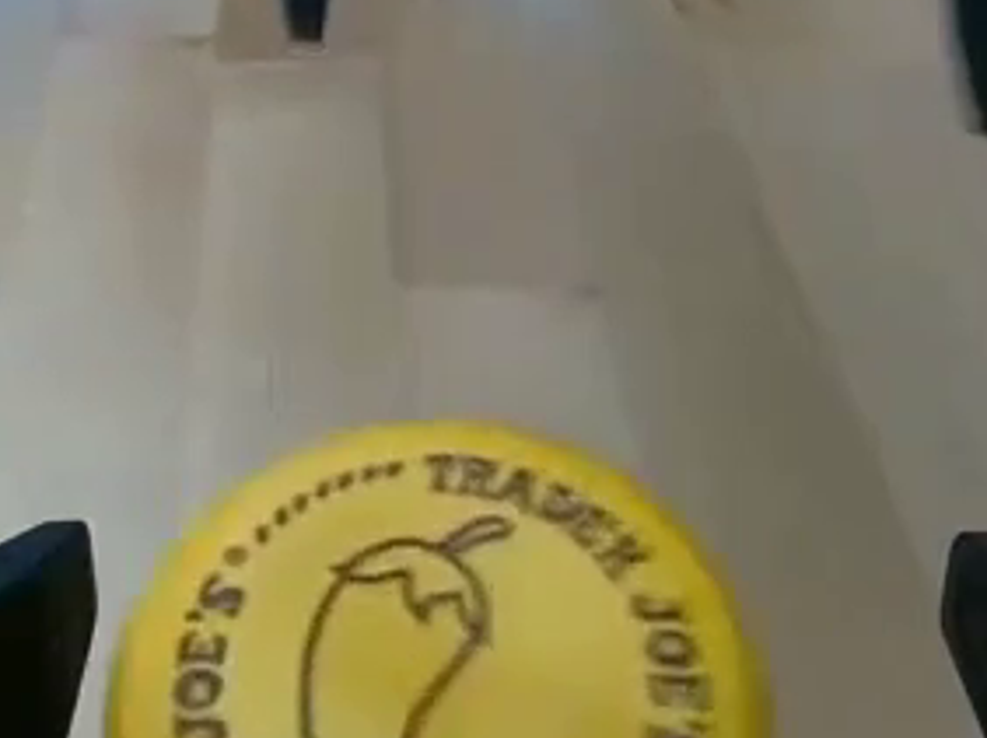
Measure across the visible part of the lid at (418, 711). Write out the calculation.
Actual span ≈ 4.6 cm
Opposite edges: (110, 711), (768, 711)
Span in the image = 768 − 110 = 658 px
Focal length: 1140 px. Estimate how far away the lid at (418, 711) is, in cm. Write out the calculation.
Depth = focal length × actual span ÷ span in the image = 1140 × 4.6 ÷ 658 = 8.0 cm
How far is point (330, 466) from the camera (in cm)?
9.2
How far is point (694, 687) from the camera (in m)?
0.078
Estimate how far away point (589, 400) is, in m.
0.241
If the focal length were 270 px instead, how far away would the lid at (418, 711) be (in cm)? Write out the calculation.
Depth = focal length × actual span ÷ span in the image = 270 × 4.6 ÷ 658 = 1.9 cm
